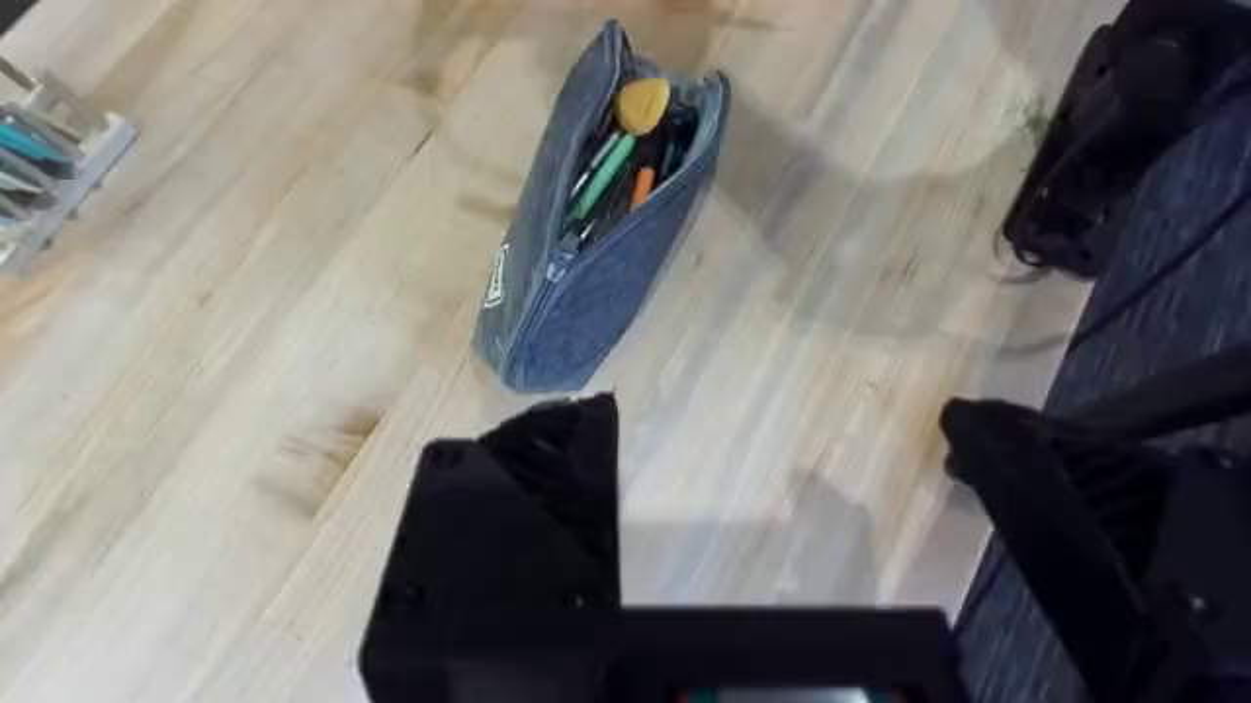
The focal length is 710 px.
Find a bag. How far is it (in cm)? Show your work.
Location: (567, 289)
Opposite edges: (524, 186), (665, 255)
Apparent span = √((665 - 524)² + (255 - 186)²) = 157 px
Real span ≈ 9.1 cm
Distance = focal length × real span / apparent span = 710 × 9.1 / 157 = 41.2 cm
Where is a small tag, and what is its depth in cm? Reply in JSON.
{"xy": [497, 272], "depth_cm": 42.7}
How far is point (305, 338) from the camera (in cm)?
45.7
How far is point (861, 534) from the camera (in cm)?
42.9
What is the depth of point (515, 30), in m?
0.528
